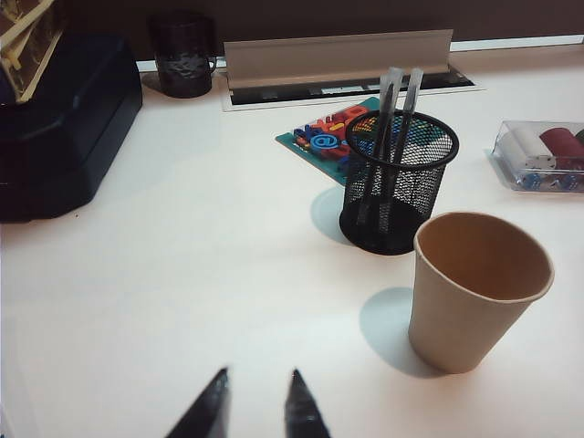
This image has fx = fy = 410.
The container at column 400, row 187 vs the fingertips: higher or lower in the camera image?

higher

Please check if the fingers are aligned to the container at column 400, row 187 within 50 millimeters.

no

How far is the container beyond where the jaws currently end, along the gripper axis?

229 millimeters

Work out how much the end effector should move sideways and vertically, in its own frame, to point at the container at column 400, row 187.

right 85 millimeters, then down 54 millimeters

